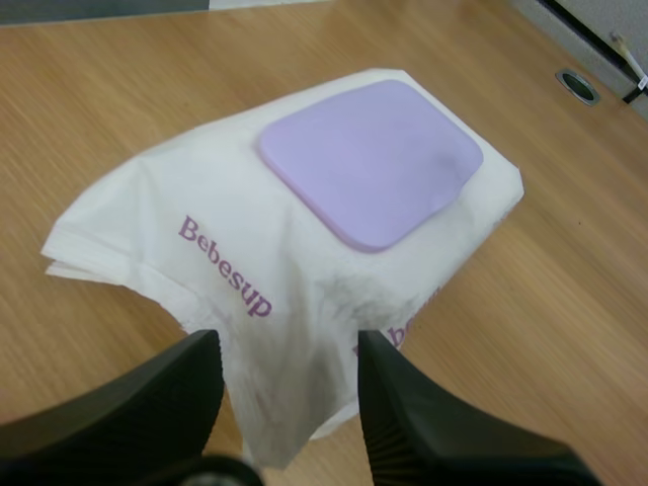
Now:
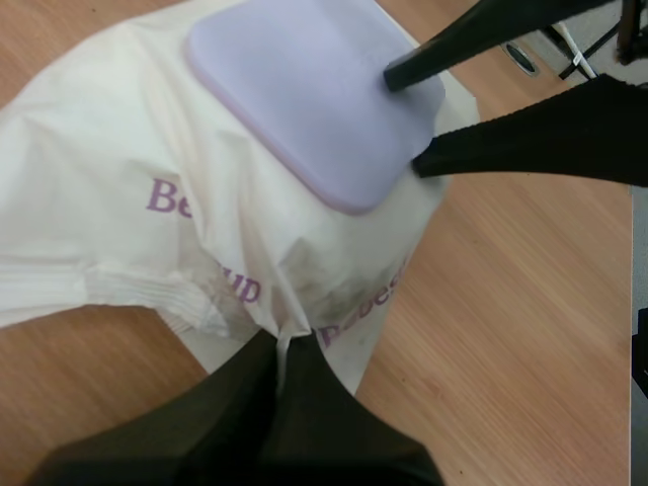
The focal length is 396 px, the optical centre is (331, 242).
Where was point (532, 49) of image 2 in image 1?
[592, 74]
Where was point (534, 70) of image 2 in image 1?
[593, 98]
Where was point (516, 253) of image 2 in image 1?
[555, 298]
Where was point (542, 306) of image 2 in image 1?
[579, 352]
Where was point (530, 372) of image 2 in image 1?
[560, 418]
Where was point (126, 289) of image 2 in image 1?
moved
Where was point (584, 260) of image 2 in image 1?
[634, 304]
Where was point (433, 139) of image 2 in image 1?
moved
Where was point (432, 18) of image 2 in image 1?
[482, 58]
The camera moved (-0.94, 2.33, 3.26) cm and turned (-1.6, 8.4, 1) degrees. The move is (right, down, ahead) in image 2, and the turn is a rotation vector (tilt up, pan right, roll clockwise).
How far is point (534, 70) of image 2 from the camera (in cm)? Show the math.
In image 1: (593, 98)
Lens distortion: small
Without the rotation = (593, 98) rotated by (1.6, -8.4, -1) degrees = (516, 94)
Shift in y = 94 - 70 = 24 px
Pixels from centre = 94 - 242 = -148 px
Depth = (focal length · move down - pixels from centre · move ahead) / shift = (396 · 2.33 - (-148) · 3.26) / 24 = (922.68 - (-482.48)) / 24 = 1405.16 / 24 = 58.5 cm
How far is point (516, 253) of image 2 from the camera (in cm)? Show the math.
In image 1: (555, 298)
Lens distortion: small
Without the rotation = (555, 298) rotated by (1.6, -8.4, -1) degrees = (484, 280)
Shift in x = 484 - 516 = -32 px
Pixels from centre = 484 - 331 = 153 px
Depth = (focal length · move right - pixels from centre · move ahead) / shift = (396 · (-0.94) - 153 · 3.26) / (-32) = (-372.24 - 498.78) / (-32) = -871.02 / (-32) = 27.2 cm
